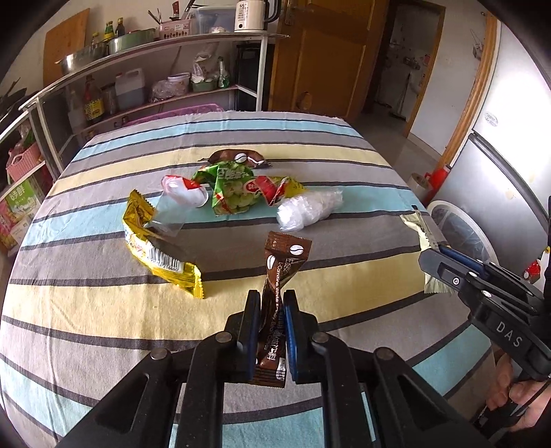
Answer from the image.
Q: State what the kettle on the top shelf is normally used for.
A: Boiling water
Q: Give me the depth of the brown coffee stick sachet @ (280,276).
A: Approximately 11 centimetres.
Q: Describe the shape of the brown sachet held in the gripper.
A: Long, narrow and flat
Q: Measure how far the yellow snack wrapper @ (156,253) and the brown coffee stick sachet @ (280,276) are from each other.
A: Approximately 9 centimetres.
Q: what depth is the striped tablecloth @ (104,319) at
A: Approximately 12 centimetres.
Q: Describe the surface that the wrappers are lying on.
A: The wrappers are lying on a table covered with grey, yellow, light blue and dark stripes.
